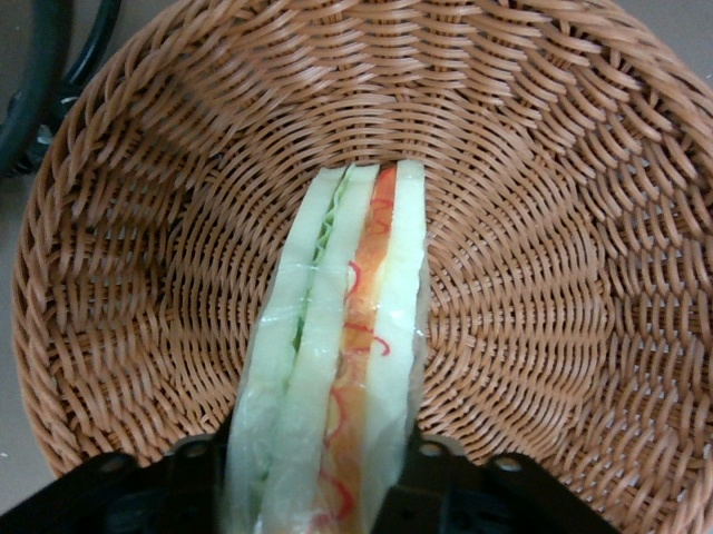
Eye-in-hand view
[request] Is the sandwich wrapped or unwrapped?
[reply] Wrapped in clear plastic
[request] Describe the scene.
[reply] A black gripper holds a sandwich in clear wrapping over a round woven basket. The basket fills most of the view, with a grey surface around it and dark tubing or cable at the upper left.
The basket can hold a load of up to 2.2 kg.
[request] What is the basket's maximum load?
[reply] 2.2 kg
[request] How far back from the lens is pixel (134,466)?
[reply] 11.1cm
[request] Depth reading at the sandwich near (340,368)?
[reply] 12.3cm
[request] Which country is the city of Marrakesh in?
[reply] Marrakesh is in Morocco.
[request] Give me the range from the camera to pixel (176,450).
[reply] 11.5cm
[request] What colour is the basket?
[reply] The basket is light brown.
